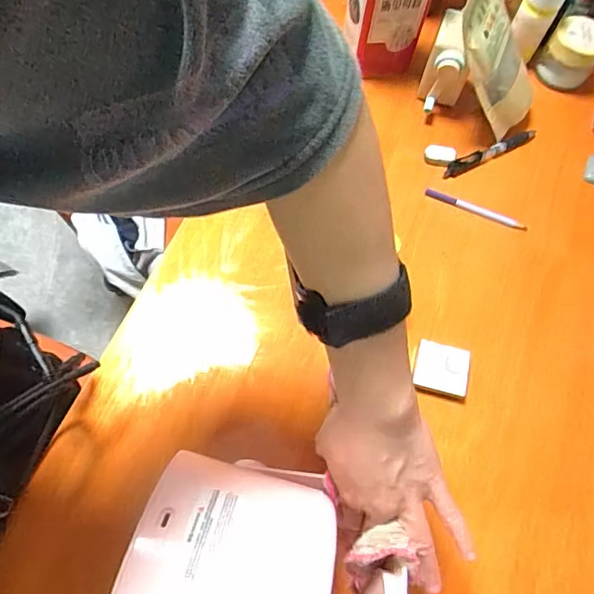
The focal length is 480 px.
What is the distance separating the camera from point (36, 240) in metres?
1.306

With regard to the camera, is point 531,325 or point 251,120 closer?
point 251,120

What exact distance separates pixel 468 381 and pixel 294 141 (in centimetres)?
35.0

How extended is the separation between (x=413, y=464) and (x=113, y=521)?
0.266 m

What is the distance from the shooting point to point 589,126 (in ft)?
2.043

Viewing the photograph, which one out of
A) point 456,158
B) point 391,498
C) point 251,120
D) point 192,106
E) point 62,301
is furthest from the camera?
point 62,301

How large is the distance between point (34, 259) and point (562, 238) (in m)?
1.262

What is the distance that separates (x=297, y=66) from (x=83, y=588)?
0.425 metres

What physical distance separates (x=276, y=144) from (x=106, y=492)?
0.359 metres

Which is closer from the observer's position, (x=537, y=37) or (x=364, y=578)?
(x=364, y=578)

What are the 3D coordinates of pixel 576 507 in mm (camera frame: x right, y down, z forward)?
(260, 196, 449)

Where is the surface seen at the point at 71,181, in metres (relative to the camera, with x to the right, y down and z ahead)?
(-0.092, -0.047, 0.196)

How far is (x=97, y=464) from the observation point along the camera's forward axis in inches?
17.03

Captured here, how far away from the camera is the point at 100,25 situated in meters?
0.149

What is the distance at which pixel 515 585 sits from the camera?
1.354 feet

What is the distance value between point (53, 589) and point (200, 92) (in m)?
0.414

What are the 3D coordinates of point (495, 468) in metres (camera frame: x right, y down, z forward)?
(0.186, 0.161, 0.453)

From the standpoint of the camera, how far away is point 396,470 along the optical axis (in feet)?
1.054

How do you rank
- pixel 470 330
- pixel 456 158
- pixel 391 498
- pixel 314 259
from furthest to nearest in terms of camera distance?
1. pixel 456 158
2. pixel 470 330
3. pixel 391 498
4. pixel 314 259

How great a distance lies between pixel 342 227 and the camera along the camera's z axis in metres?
0.235

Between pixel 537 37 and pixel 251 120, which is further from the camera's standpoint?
pixel 537 37

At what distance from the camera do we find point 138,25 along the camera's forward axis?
0.151m

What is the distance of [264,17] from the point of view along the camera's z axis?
6.58 inches
